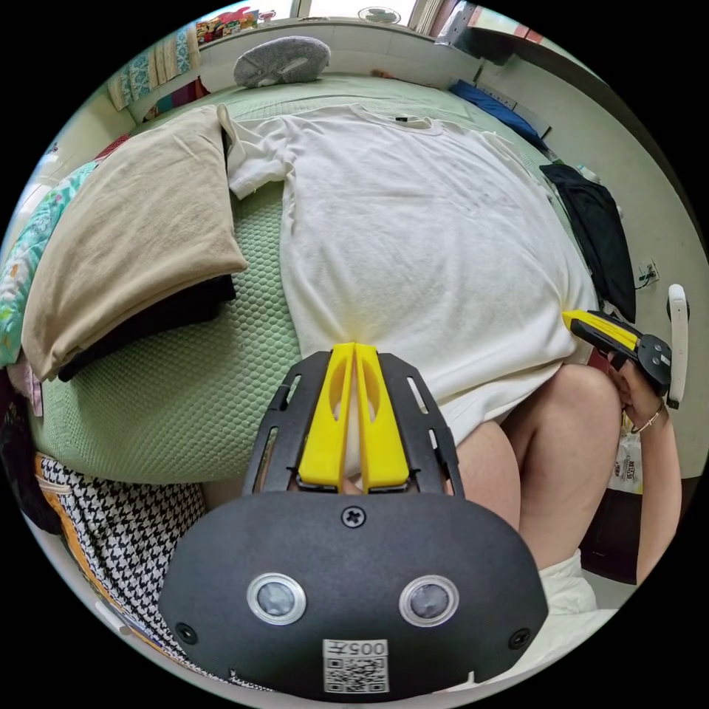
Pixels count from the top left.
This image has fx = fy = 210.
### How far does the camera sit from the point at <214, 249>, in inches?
4.1 in, roughly.

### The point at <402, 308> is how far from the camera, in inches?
Depth: 6.2 in.

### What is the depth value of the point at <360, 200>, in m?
Maybe 0.170 m.

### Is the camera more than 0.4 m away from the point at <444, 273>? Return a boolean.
False

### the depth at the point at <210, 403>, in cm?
Roughly 13.6 cm.

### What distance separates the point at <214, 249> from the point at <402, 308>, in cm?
Looks like 14.3 cm.

